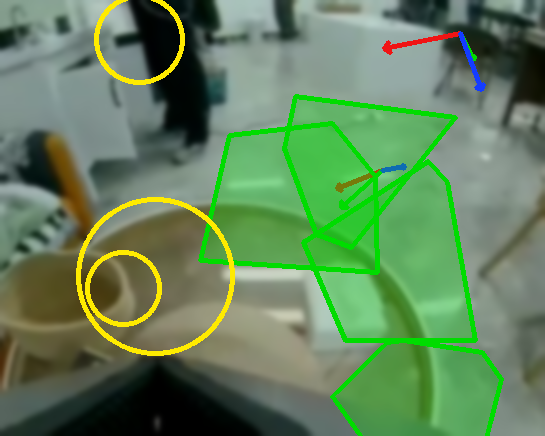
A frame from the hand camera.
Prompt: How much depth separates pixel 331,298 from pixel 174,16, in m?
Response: roughly 0.83 meters

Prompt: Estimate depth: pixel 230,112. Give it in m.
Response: roughly 2.19 meters

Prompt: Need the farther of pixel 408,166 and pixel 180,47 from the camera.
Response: pixel 408,166

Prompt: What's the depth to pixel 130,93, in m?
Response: roughly 1.51 meters

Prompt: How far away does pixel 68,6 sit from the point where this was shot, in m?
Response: roughly 1.85 meters

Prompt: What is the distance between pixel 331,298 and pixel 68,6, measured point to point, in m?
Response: roughly 3.11 meters

